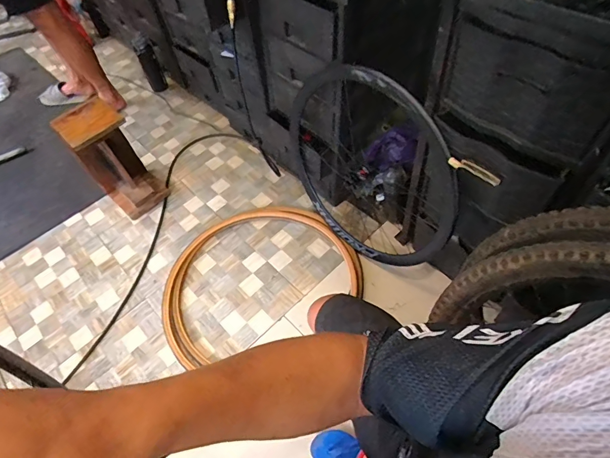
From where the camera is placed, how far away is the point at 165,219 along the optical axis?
154.6 cm

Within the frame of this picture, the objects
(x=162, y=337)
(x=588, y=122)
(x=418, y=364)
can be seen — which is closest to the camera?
(x=418, y=364)

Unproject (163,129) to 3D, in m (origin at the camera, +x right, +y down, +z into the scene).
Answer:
(-0.704, -0.492, 1.930)

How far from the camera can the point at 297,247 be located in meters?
1.415

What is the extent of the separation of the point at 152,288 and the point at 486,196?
1.106 metres

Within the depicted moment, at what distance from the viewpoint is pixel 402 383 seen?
0.307 metres

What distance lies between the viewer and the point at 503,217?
886mm

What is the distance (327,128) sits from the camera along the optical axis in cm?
124.6

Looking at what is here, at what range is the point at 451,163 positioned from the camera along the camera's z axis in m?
0.886

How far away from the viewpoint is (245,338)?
122.8cm

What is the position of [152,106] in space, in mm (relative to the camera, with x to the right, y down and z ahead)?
(-790, -633, 2000)

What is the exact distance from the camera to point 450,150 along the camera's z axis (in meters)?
0.886

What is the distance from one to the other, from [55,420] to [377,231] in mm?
1196

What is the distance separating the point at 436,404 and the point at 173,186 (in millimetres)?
1561

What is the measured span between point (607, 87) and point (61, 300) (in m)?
1.616

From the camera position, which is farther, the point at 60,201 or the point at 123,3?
the point at 123,3

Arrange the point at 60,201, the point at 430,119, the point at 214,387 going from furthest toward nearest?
1. the point at 60,201
2. the point at 430,119
3. the point at 214,387

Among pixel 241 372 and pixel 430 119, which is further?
pixel 430 119

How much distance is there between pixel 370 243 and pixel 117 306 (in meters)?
0.907

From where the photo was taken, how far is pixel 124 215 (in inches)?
62.59

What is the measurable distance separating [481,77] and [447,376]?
2.205 feet

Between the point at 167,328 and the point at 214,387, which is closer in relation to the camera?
the point at 214,387

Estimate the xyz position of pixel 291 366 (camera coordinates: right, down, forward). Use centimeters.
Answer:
(-1.1, 10.8, 30.4)
